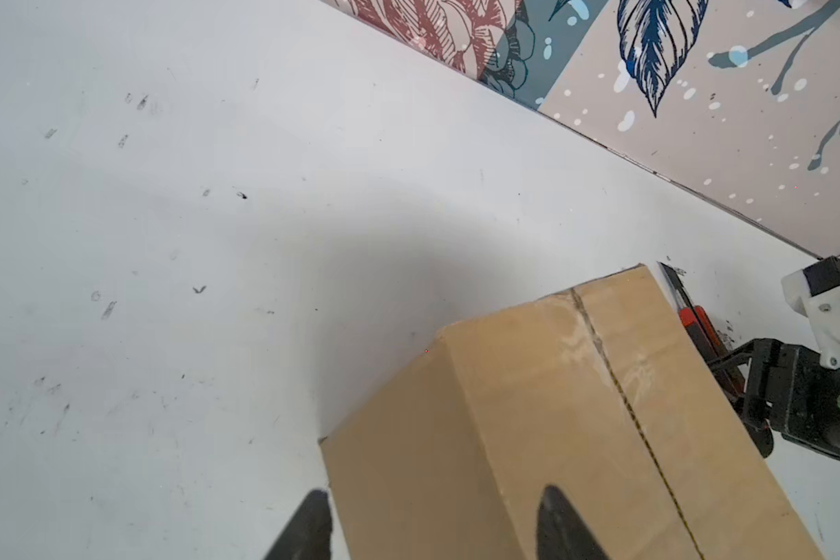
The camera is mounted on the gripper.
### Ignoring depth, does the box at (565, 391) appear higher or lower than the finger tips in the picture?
higher

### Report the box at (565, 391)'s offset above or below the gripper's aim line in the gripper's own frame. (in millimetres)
down 34 millimeters

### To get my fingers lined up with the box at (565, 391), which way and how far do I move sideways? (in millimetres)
right 51 millimeters

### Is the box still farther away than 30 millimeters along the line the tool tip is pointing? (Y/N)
Y

